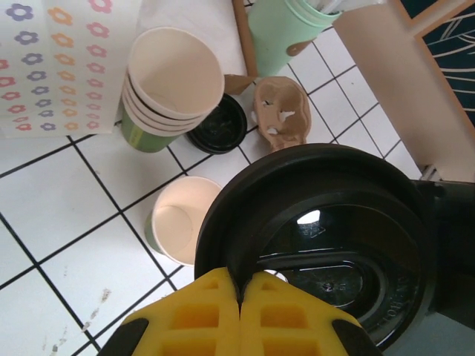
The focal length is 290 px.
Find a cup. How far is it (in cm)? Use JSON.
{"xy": [177, 77], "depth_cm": 32.2}
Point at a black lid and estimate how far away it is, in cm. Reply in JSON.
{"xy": [220, 133], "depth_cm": 42.9}
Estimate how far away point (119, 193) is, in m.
0.362
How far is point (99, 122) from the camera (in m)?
0.339
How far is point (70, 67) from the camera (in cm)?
24.1
